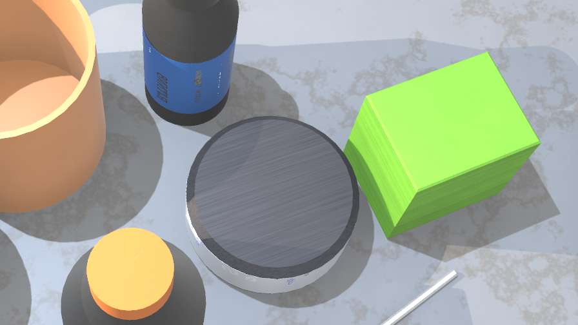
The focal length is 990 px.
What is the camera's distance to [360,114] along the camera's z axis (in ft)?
1.592

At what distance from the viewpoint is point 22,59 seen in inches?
20.73

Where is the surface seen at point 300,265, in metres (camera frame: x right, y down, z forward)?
(0.005, 0.049, 0.467)

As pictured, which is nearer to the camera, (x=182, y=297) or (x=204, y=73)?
(x=182, y=297)

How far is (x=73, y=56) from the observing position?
0.503 m

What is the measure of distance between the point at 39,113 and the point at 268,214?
13.6cm

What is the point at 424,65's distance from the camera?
559 mm

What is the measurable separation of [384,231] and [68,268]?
0.161m

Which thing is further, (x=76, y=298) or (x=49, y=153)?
(x=49, y=153)

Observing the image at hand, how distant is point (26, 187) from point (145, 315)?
0.483 ft

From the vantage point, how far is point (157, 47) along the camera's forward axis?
46.2 centimetres

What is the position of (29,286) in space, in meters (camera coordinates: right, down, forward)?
(-0.126, 0.060, 0.483)

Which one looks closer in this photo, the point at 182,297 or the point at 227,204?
the point at 182,297

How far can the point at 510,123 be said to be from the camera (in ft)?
1.550

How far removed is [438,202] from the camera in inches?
19.24

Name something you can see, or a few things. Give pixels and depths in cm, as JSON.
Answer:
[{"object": "bottle", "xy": [133, 284], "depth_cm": 34.3}, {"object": "can", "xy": [270, 204], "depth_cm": 47.7}, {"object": "block", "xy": [438, 143], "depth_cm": 46.4}]

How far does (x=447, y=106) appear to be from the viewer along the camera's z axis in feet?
1.549

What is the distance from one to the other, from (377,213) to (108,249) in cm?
20.0
